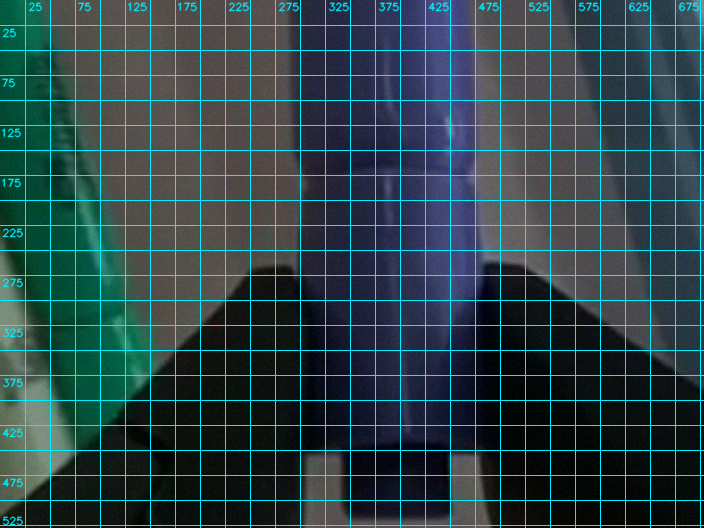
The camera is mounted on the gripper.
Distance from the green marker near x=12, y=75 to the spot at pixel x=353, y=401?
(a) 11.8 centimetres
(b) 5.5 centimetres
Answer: a
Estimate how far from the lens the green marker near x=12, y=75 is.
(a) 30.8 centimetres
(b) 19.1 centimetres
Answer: b
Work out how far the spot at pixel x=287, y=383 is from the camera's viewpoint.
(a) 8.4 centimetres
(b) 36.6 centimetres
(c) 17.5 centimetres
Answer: a
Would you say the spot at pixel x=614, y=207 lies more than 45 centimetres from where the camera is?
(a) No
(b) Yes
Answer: a
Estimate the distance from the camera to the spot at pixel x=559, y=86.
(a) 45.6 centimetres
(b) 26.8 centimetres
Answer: b
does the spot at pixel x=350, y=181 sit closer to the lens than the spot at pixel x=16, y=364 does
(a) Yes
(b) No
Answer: a
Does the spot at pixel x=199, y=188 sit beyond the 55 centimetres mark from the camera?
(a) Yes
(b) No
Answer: b
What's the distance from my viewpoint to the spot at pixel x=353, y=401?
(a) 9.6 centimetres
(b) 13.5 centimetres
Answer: a
